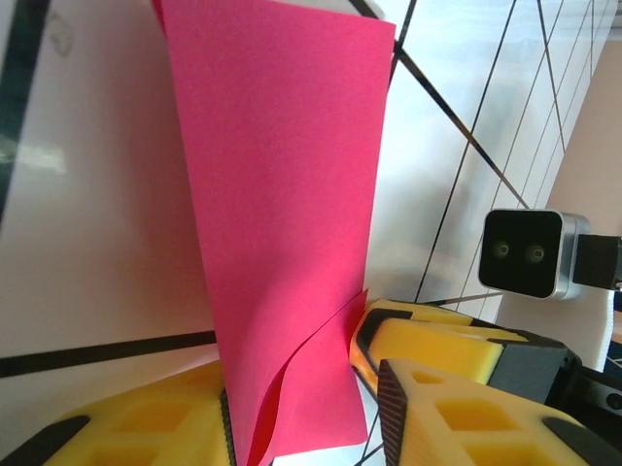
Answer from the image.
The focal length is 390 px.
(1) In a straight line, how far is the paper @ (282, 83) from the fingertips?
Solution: 72 mm away.
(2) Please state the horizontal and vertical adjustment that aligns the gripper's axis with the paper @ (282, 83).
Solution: You'd move 8 mm left and 64 mm up.
